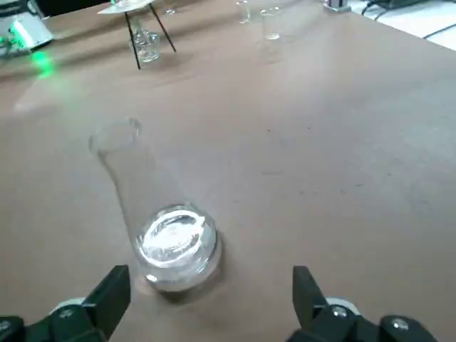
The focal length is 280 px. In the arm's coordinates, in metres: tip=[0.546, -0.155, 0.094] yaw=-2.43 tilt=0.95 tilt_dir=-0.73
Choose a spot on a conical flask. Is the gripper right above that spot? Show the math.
Conical flask: pixel (160, 214)
Where the gripper would land: (239, 326)
Error right in the image ≈ -0.074 m
Error up in the image ≈ 0.099 m
Image right, in the arm's axes = (cos(yaw), sin(yaw)) = (cos(-2.43), sin(-2.43)) = (-0.757, -0.653)
Image up, in the arm's axes = (-sin(yaw), cos(yaw)) = (0.653, -0.757)
Move = error right × image right + error up × image up = -0.074 × (-0.757, -0.653) + 0.099 × (0.653, -0.757) = (0.121, -0.027) m
New position = tip + move = (0.546, -0.155) + (0.121, -0.027) = (0.667, -0.182) m
Distance to move = √(0.121² + (-0.027)²) = 0.124 m
Lined up (within 0.02 m)? 0.124 ≥ 0.02, so no
